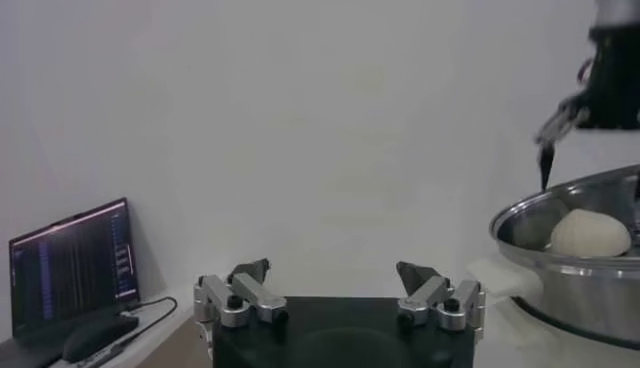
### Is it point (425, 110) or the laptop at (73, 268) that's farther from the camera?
The laptop at (73, 268)

